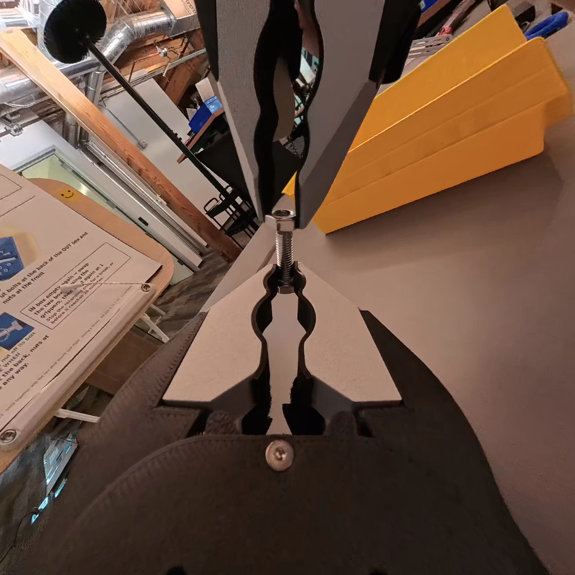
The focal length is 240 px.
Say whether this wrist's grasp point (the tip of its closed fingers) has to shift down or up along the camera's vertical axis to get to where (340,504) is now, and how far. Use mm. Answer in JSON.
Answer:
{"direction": "down", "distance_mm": 54}

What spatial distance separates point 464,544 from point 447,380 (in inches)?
5.74

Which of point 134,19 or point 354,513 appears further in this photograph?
point 134,19

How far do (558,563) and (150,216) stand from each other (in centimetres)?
455.3

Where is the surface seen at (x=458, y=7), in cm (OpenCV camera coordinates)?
(73.4, -120.3, 103.8)

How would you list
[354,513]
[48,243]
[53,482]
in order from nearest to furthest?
[354,513] < [48,243] < [53,482]

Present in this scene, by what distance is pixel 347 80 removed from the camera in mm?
91

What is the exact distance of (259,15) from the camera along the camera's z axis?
9.3cm

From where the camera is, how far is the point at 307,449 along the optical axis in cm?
5.1

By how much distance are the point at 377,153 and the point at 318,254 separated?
15.8 cm

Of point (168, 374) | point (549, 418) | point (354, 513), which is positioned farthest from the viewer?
point (549, 418)

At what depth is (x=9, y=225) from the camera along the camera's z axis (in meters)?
0.302

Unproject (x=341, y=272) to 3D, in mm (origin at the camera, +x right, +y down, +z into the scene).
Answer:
(71, -20, 317)

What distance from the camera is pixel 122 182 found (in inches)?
161.51

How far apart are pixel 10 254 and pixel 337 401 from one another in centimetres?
42.3

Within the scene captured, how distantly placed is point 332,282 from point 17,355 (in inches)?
14.46

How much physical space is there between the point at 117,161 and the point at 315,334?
530.6 centimetres

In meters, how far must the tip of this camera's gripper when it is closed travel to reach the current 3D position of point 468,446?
0.118

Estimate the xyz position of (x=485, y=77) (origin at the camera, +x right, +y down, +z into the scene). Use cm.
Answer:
(16.8, -17.8, 20.5)

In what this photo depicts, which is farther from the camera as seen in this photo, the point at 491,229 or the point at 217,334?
the point at 491,229

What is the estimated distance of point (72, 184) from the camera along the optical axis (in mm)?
3460

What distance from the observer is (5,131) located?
2807 millimetres

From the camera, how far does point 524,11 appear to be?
54.6 centimetres

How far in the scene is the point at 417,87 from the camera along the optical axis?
37.5 centimetres

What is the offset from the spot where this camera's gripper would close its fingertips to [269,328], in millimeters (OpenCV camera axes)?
(-24, 71, 181)

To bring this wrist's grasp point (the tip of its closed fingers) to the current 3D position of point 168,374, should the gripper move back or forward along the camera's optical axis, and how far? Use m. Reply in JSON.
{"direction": "back", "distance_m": 0.081}

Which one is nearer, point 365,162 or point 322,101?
point 322,101
